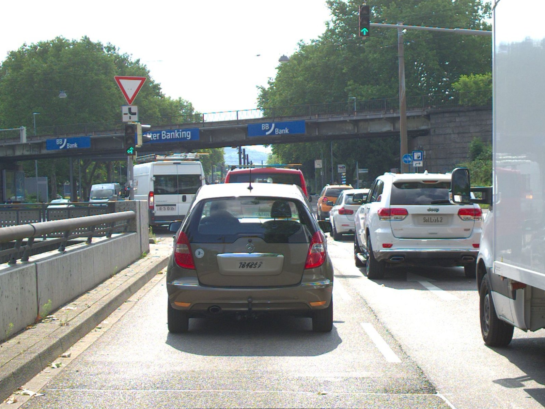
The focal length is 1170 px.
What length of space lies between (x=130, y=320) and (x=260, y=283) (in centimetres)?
217

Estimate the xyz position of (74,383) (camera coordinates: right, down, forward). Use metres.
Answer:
(-1.57, 1.41, 9.25)

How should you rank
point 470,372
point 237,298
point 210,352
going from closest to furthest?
1. point 470,372
2. point 210,352
3. point 237,298

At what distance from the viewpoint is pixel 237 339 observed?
1188 centimetres

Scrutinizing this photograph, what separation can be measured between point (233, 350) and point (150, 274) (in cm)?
733

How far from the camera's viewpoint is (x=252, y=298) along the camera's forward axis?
39.7 ft

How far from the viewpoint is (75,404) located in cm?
833

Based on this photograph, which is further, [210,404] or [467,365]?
[467,365]

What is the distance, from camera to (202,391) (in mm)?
8848

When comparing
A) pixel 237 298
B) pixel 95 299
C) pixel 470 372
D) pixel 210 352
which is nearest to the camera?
pixel 470 372

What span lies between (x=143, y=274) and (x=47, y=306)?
630cm

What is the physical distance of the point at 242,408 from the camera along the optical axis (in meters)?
8.21

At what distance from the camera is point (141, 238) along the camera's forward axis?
2119cm

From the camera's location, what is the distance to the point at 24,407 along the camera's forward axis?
324 inches

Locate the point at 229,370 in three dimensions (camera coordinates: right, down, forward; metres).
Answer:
(-0.37, 1.39, 9.78)

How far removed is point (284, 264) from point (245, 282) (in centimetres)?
46

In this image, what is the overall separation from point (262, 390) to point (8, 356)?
7.40ft

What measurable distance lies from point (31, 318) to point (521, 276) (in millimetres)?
5020

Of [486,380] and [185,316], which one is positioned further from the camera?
[185,316]

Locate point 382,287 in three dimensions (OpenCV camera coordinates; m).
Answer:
(1.68, 1.27, 17.95)

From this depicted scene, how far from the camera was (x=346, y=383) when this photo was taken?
9281 mm

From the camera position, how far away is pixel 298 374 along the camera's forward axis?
9.69 metres
